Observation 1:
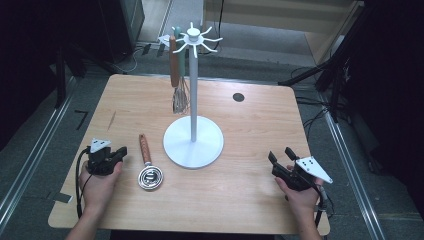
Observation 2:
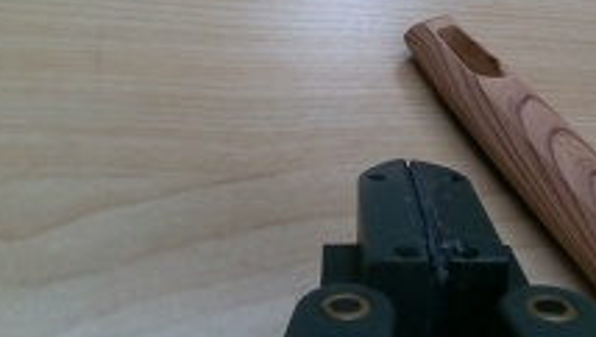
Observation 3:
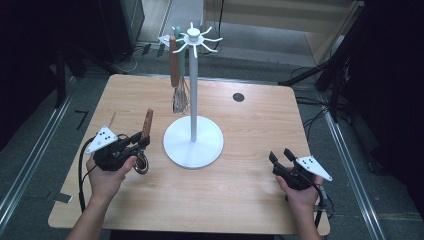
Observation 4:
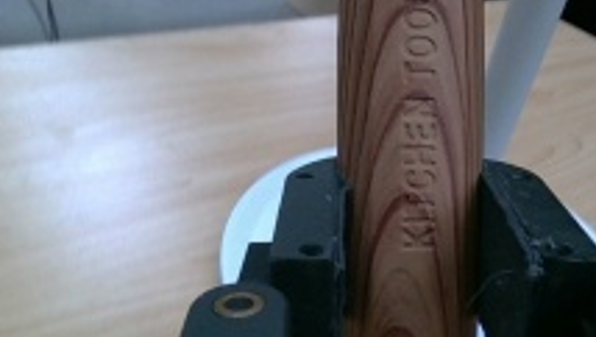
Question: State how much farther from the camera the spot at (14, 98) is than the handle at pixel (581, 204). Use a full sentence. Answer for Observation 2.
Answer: The spot at (14, 98) is farther from the camera than the handle at pixel (581, 204) by 0.8 inches.

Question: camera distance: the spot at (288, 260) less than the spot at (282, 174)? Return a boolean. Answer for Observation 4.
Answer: true

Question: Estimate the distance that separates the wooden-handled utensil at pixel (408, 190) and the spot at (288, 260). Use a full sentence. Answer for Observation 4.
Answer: The wooden-handled utensil at pixel (408, 190) and the spot at (288, 260) sit about 1.1 inches from each other.

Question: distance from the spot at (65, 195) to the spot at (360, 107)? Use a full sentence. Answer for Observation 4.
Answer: Between the spot at (65, 195) and the spot at (360, 107), the distance is 9.9 inches.

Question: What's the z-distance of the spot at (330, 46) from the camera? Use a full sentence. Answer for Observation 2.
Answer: From the look of it, the spot at (330, 46) is 6.8 inches from the camera.

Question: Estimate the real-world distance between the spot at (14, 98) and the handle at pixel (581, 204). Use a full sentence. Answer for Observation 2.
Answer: From the spot at (14, 98) to the handle at pixel (581, 204) it is 5.3 inches.

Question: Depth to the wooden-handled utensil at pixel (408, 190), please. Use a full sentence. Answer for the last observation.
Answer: From where the picture was taken, the wooden-handled utensil at pixel (408, 190) is about 3.8 inches away.

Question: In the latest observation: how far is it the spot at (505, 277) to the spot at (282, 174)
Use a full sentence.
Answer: The spot at (505, 277) and the spot at (282, 174) are 10.0 inches apart.

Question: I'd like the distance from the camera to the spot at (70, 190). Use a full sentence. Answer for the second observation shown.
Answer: The z-distance from the camera to the spot at (70, 190) is 5.4 inches.

